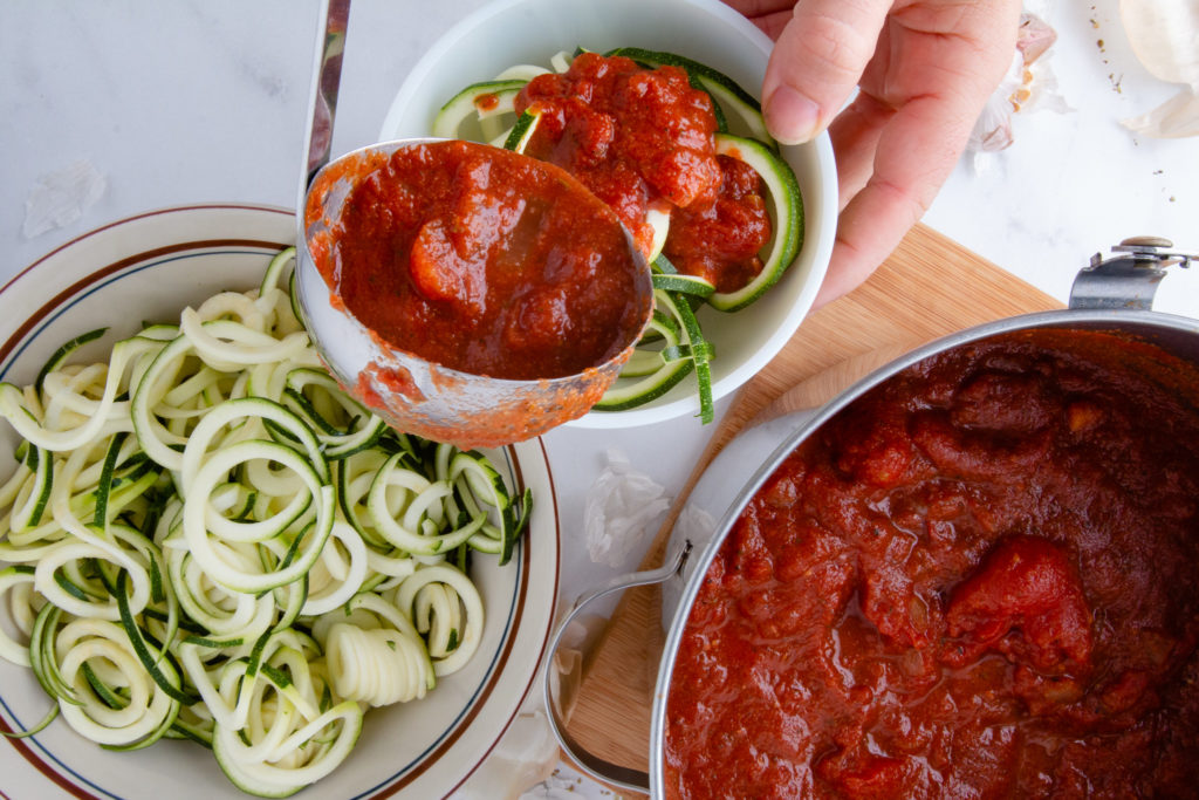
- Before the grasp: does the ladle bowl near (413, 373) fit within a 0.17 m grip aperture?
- Yes.
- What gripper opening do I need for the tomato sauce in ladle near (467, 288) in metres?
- 0.087 m.
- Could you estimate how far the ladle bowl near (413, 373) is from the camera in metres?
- 0.286 m.
